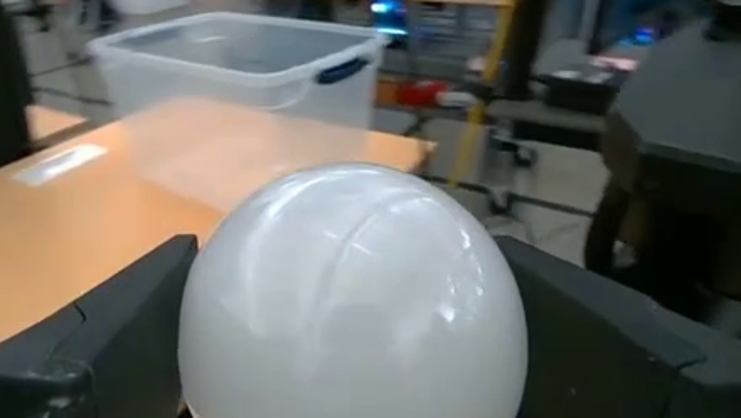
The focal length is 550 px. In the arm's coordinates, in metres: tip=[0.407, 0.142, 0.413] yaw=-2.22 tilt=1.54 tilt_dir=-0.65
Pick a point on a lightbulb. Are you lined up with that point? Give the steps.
Lightbulb: pixel (351, 317)
Spot straight below the gripper: (351, 267)
Offset right in the image ≈ -0.003 m
Offset up in the image ≈ -0.025 m
Image right, in the arm's axes = (cos(yaw), sin(yaw)) = (cos(-2.22), sin(-2.22)) = (-0.605, -0.797)
Image up, in the arm's axes = (-sin(yaw), cos(yaw)) = (0.797, -0.605)
Move = offset right · image right + offset up · image up = -0.003 · (-0.605, -0.797) + (-0.025) · (0.797, -0.605) = (-0.018, 0.018) m
New position = tip + move = (0.407, 0.142) + (-0.018, 0.018) = (0.389, 0.160) m
Length of the move = √((-0.018)² + 0.018²) = 0.025 m
Lined up (within 0.02 m)? 0.025 ≥ 0.02, so no
